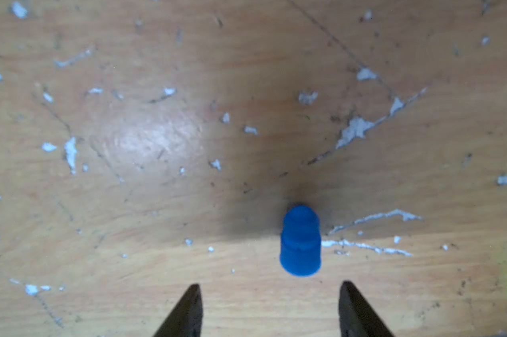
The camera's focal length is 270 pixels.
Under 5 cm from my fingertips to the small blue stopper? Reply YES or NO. YES.
